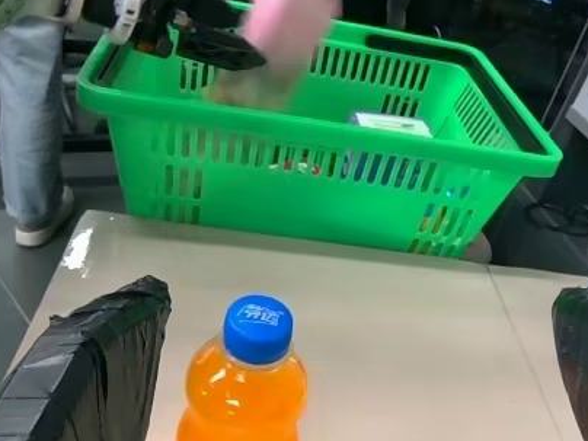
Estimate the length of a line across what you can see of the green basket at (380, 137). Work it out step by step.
Physical span ≈ 40.0 cm
Endpoints: (79, 99), (559, 161)
Span in the image = √((559 − 79)² + (161 − 99)²) = 484 px
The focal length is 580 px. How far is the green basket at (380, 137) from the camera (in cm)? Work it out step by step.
Depth = focal length × physical span ÷ span in the image = 580 × 40.0 ÷ 484 = 47.9 cm
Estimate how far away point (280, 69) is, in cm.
50.0
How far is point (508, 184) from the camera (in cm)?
51.6
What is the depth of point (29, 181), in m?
1.359
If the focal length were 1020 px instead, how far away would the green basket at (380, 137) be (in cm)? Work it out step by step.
Depth = focal length × physical span ÷ span in the image = 1020 × 40.0 ÷ 484 = 84.3 cm
